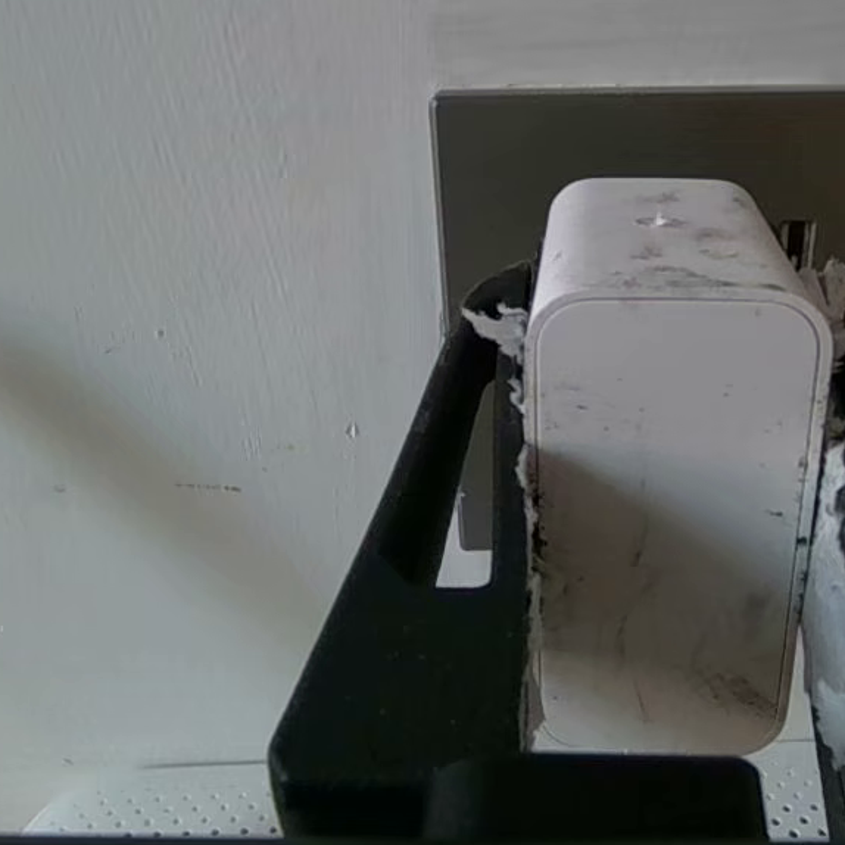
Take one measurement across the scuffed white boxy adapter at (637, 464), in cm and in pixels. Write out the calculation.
Actual size ≈ 3.1 cm
Edge pixels: (531, 462), (819, 469)
Size in the image = √((819 − 531)² + (469 − 462)²) = 288 px
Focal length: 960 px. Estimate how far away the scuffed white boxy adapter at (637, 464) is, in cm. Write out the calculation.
Distance = focal length × actual size ÷ size in the image = 960 × 3.1 ÷ 288 = 10.3 cm
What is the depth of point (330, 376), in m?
0.200
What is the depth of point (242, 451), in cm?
20.7
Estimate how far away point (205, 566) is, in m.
0.220
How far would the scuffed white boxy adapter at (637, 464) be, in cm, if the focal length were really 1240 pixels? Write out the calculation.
Distance = focal length × actual size ÷ size in the image = 1240 × 3.1 ÷ 288 = 13.3 cm
